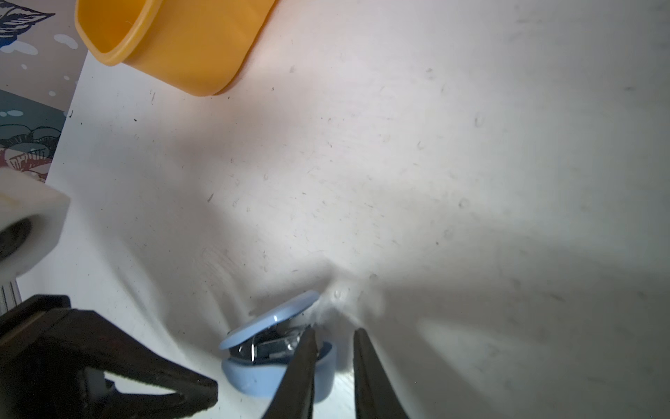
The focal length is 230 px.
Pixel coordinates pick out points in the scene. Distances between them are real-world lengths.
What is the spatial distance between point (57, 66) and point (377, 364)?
0.67m

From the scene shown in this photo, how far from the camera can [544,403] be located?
0.263 ft

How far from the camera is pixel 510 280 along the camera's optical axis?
89 millimetres

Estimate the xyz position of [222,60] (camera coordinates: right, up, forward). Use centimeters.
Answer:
(-7.8, 9.5, 16.5)

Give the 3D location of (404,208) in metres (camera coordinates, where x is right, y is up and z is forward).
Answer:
(0.033, -0.002, 0.109)

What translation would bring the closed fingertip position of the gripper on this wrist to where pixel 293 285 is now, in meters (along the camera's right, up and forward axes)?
(-0.022, 0.008, 0.038)

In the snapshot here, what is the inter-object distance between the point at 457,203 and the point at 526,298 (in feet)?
0.13

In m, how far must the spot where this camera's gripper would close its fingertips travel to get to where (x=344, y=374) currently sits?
0.03

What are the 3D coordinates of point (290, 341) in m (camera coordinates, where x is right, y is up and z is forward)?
(-0.020, -0.060, 0.111)

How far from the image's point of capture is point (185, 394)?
12.0 centimetres

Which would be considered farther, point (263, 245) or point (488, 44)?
point (263, 245)

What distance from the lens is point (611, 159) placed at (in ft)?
0.26

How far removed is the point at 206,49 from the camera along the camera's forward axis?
0.505 ft

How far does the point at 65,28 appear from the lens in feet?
1.35

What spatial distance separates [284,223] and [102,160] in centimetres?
30.6

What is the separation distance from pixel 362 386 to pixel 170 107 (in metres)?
0.27

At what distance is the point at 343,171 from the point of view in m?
0.13

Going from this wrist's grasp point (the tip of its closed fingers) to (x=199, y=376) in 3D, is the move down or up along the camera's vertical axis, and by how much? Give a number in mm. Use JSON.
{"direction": "down", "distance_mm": 33}

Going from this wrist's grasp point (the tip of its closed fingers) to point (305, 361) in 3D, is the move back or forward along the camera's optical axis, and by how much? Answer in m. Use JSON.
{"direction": "back", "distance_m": 0.020}

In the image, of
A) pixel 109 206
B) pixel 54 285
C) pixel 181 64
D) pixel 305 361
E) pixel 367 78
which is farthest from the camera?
pixel 54 285

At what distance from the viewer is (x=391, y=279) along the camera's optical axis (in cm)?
10.9

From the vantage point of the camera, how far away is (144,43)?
13.3 centimetres

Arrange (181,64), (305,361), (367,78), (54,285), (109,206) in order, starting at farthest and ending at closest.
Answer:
(54,285)
(109,206)
(181,64)
(367,78)
(305,361)

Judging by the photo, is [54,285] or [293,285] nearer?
[293,285]

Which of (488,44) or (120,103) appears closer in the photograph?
(488,44)

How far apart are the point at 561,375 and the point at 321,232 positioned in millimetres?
104

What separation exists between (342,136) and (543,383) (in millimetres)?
125
